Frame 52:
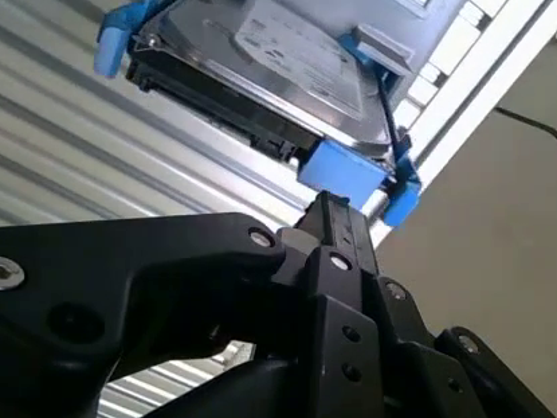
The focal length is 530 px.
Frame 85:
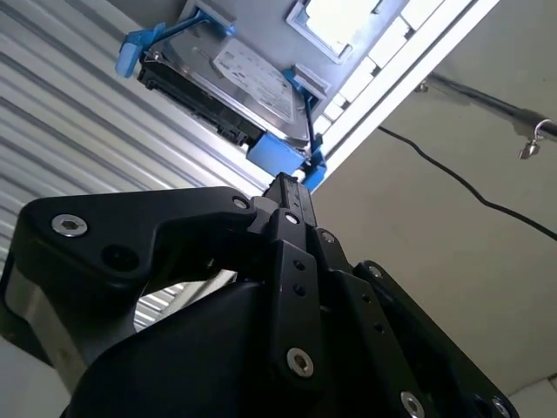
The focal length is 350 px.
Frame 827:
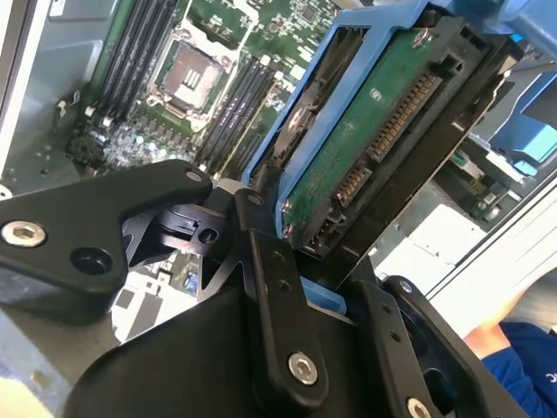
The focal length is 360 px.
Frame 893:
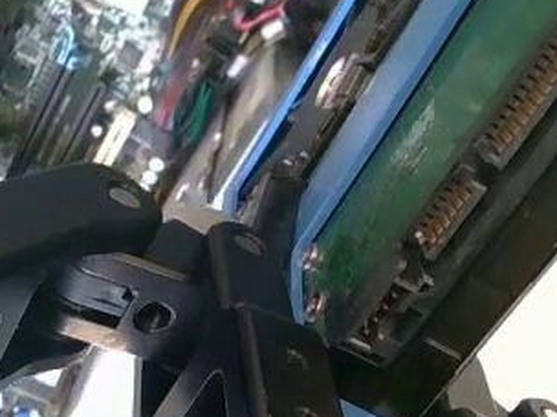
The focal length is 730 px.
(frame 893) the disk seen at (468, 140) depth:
0.101m
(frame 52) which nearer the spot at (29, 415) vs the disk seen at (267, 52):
The spot at (29, 415)
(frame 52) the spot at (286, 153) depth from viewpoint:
0.189m
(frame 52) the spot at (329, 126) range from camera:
0.188m
